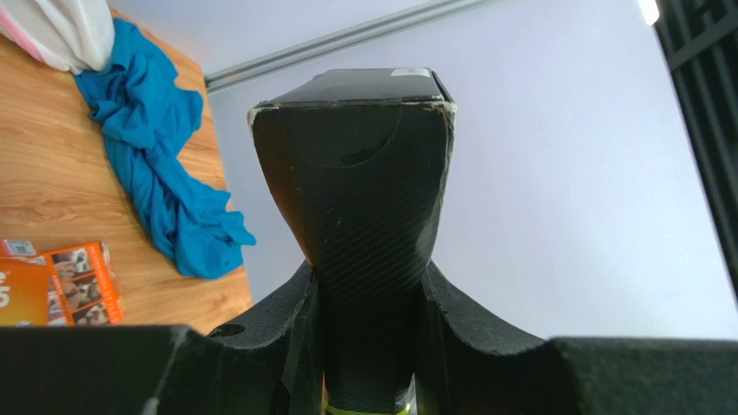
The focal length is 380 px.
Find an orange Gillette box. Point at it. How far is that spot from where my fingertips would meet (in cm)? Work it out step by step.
Where the fingertips would meet: pixel (372, 259), depth ≈ 14.9 cm
Orange Gillette box: pixel (90, 304), depth ≈ 40.4 cm
Ahead = object depth − fingertip depth = 40.4 − 14.9 = 25.5 cm
Right of the fingertips ≈ -30.9 cm
Down from the fingertips ≈ 8.3 cm
Distance = √(ahead² + right² + down²) = √(25.5² + (-30.9)² + 8.3²) = 40.9 cm
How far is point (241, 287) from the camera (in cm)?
76.1
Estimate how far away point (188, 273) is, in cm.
59.7
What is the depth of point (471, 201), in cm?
79.1
